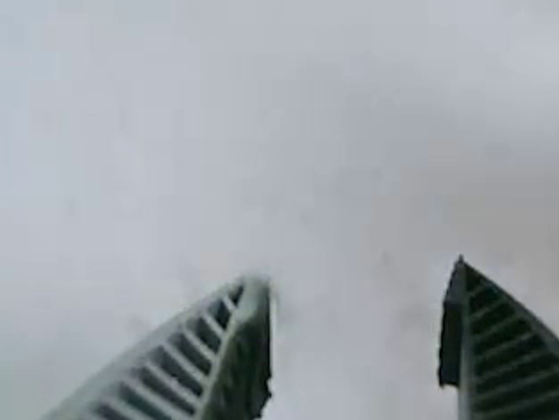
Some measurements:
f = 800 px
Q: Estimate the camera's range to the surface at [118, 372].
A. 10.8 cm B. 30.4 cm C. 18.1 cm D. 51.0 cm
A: A
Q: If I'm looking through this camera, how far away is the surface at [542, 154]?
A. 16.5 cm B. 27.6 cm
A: B
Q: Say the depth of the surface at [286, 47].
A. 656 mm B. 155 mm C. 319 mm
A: C
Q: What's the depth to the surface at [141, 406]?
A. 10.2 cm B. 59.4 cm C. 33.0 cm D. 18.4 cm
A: A
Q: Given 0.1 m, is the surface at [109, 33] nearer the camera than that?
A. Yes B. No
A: B
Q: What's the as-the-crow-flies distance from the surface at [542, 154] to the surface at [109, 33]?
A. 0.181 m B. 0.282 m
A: A
